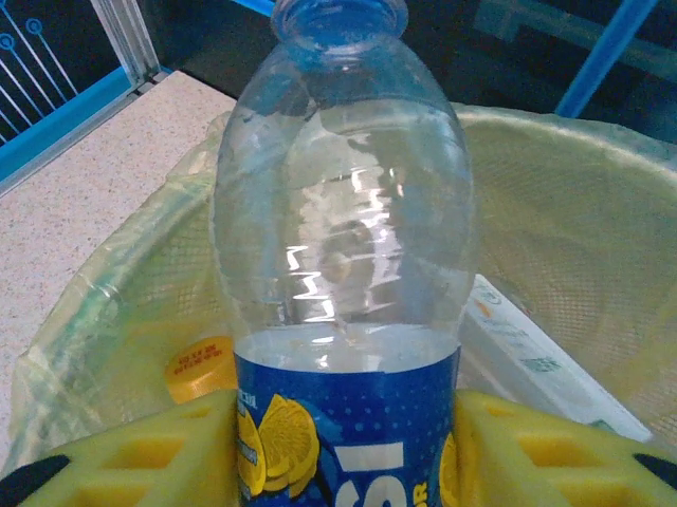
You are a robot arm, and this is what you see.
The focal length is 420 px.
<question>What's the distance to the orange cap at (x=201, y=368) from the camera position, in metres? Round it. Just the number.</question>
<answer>0.15</answer>
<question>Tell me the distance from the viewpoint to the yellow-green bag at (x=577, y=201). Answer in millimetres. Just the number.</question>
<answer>178</answer>
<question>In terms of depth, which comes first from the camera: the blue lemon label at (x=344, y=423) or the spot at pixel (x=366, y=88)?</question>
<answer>blue lemon label at (x=344, y=423)</answer>
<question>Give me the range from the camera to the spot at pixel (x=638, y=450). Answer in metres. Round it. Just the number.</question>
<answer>0.06</answer>
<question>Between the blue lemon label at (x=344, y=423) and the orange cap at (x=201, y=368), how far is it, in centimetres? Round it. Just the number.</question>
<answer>9</answer>
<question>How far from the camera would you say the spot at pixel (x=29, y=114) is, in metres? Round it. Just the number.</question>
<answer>0.53</answer>
